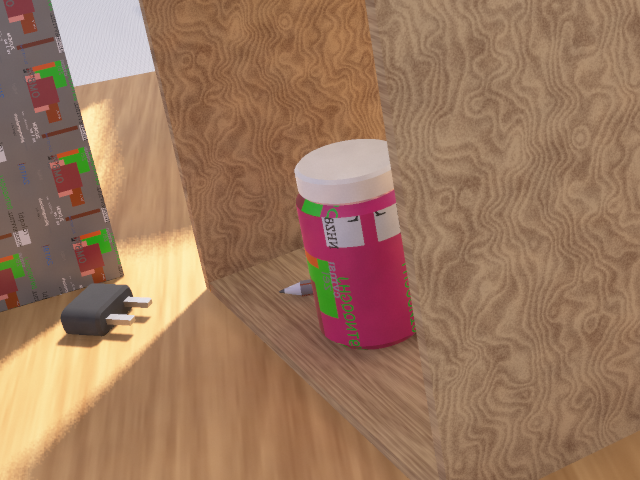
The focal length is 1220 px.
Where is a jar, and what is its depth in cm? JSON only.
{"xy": [354, 244], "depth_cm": 65.0}
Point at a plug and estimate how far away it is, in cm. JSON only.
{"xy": [101, 309], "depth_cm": 76.3}
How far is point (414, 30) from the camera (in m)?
0.46
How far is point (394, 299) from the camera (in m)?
0.67
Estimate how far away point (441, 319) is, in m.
0.51
